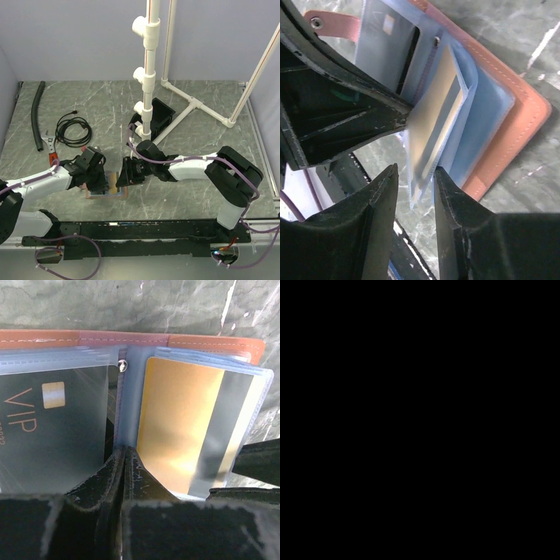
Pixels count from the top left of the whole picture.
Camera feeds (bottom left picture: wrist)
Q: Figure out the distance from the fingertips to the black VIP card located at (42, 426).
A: 58 millimetres
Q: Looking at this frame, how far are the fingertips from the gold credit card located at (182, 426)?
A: 38 millimetres
